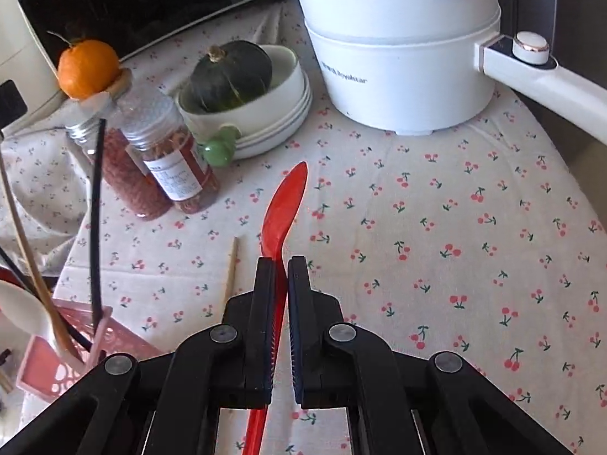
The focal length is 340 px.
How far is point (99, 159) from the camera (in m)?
0.143
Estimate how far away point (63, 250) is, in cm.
58.6
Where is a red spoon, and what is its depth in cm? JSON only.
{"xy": [282, 209], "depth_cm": 14.0}
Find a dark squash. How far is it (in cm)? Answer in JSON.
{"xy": [233, 74], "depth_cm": 35.2}
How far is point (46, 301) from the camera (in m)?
0.179
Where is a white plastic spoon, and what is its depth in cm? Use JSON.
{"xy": [19, 303], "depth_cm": 16.8}
